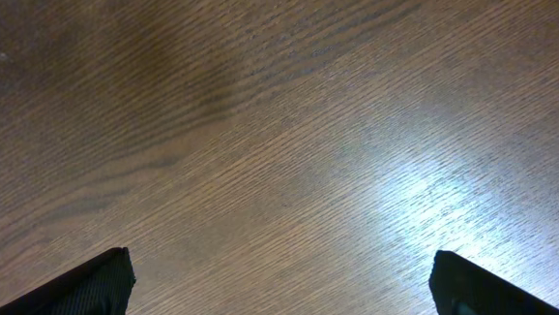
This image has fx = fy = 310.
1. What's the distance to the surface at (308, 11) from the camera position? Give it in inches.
6.9 inches
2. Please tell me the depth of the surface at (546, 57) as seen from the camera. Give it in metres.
0.186 metres
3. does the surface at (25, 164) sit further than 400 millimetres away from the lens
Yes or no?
No
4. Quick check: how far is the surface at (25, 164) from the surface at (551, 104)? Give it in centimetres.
32.3 centimetres
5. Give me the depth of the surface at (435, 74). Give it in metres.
0.185 metres
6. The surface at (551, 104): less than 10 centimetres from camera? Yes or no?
No
